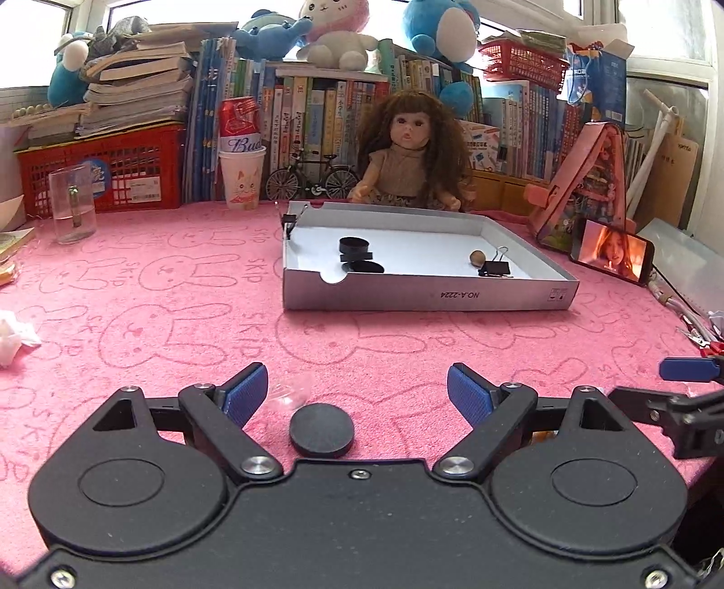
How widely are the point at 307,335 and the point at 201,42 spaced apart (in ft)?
1.76

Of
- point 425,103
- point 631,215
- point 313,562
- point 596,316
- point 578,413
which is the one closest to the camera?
point 313,562

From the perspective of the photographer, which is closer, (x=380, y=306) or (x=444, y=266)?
(x=380, y=306)

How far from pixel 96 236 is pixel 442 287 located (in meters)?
0.46

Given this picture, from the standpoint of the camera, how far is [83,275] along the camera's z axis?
0.881 ft

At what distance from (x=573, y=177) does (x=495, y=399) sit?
1.691 ft

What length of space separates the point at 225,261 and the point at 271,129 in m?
0.33

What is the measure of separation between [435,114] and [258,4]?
0.52 meters

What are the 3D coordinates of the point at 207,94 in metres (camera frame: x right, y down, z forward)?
(-0.257, -0.321, 0.460)

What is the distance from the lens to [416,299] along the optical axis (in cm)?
27.6

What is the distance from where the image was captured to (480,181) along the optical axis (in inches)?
24.93

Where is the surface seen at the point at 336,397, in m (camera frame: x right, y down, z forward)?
(-0.014, 0.064, 0.189)

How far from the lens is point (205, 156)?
0.51m

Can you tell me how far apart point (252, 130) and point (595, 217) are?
1.924 ft

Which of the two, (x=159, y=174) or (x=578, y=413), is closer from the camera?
(x=578, y=413)

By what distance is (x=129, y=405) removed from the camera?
7.7 centimetres

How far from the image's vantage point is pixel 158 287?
270 millimetres

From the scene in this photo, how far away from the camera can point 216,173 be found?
0.53 m

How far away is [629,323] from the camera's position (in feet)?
1.01

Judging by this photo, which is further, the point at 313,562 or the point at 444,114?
the point at 444,114

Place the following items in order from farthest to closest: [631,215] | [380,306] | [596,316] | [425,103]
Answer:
1. [631,215]
2. [425,103]
3. [596,316]
4. [380,306]

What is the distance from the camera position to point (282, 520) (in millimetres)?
45

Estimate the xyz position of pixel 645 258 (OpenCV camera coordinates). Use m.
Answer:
(0.486, -0.046, 0.422)
